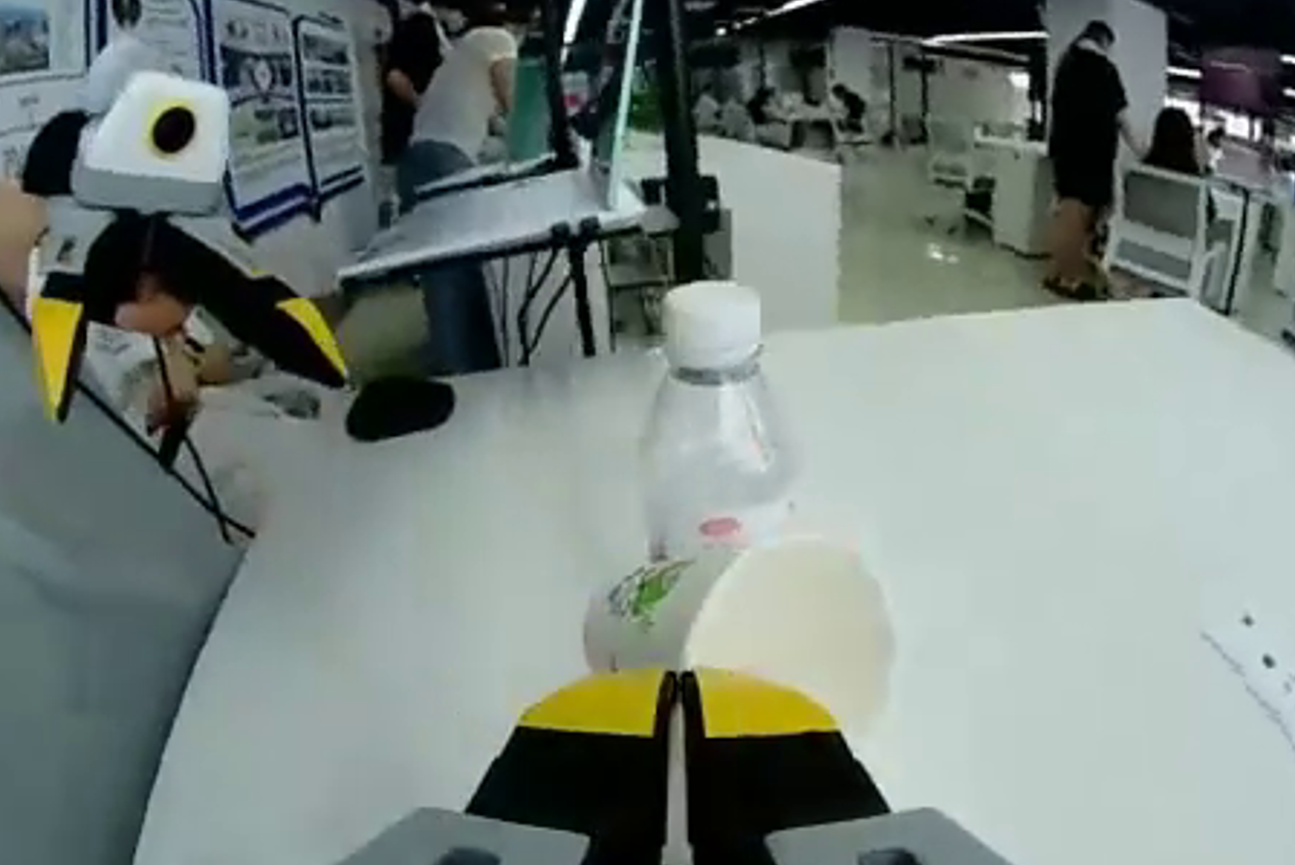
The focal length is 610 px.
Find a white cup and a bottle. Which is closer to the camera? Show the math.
White cup: at (790, 614), depth ≈ 14.0 cm
Bottle: at (718, 446), depth ≈ 20.0 cm
Depths: 14.0 < 20.0
Answer: white cup
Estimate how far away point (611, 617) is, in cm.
16.4
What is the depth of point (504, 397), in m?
0.531
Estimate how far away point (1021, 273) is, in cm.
329.1
